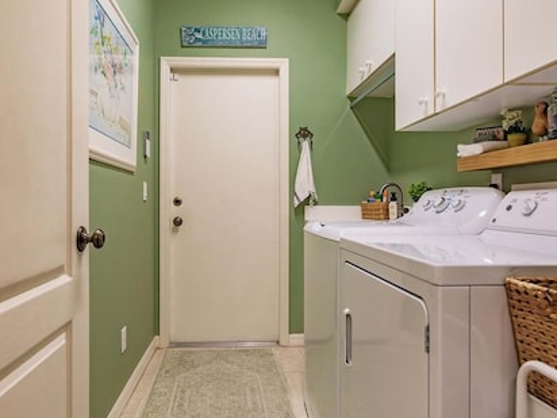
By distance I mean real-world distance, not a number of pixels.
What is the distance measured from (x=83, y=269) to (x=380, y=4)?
2.09m

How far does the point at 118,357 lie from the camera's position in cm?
184

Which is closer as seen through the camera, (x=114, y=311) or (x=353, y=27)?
(x=114, y=311)

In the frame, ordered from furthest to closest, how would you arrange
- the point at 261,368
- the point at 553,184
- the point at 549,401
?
the point at 261,368, the point at 553,184, the point at 549,401

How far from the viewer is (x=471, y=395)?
775mm

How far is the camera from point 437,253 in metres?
0.93

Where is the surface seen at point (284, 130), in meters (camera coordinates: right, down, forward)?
(0.03, -0.58, 2.80)

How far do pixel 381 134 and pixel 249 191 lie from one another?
106 cm

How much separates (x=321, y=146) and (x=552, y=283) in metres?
2.19

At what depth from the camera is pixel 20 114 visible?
653 millimetres

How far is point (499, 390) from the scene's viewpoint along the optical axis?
2.56ft

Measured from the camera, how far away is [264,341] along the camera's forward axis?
9.38ft

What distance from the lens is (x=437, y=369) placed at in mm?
780

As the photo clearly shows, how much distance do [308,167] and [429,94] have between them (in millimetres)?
1191

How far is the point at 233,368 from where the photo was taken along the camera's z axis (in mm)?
2415

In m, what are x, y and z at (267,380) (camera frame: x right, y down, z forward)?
(-0.08, 1.00, 2.26)

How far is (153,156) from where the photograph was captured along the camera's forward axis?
8.74 feet

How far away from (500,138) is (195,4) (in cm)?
220

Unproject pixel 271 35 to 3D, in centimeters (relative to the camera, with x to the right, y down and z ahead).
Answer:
(-6, -127, 277)

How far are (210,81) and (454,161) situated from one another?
1.75 metres

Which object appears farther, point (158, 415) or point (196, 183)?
point (196, 183)

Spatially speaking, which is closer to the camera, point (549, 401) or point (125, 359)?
point (549, 401)

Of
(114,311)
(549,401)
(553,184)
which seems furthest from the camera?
(114,311)
